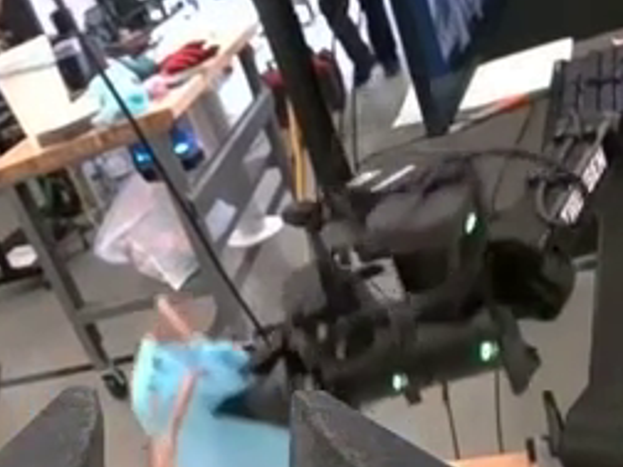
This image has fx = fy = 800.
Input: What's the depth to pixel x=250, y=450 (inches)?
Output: roughly 21.9 inches
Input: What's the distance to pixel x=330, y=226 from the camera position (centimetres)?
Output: roughly 120.2 centimetres
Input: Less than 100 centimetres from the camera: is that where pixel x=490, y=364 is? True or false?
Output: true
